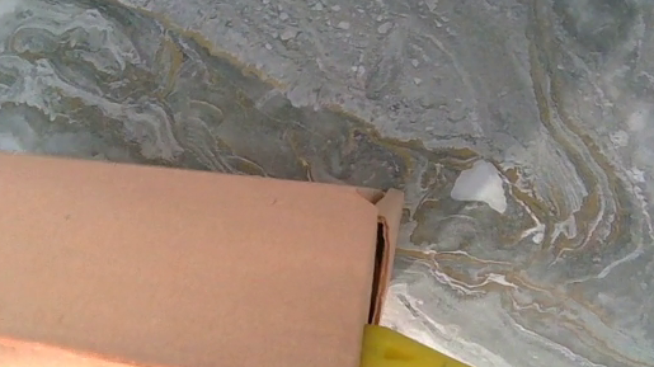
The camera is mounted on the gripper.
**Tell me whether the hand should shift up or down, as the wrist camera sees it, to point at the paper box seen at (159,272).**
up

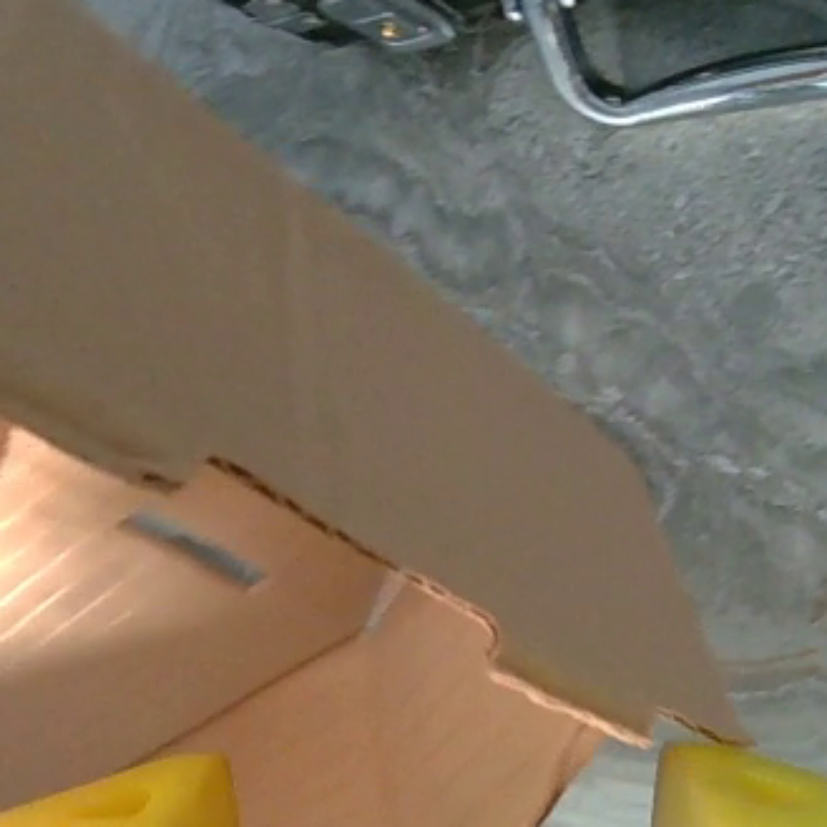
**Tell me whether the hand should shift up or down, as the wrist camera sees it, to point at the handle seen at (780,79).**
up

